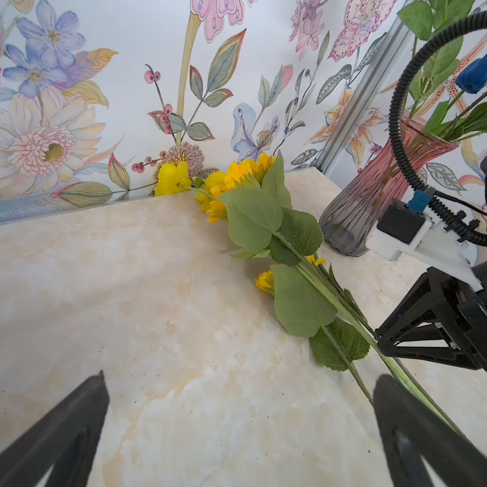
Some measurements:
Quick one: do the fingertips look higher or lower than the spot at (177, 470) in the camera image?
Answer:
Higher.
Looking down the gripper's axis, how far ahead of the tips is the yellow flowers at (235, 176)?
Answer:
About 264 mm.
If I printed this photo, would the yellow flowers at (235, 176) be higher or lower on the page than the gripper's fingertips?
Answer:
Higher.
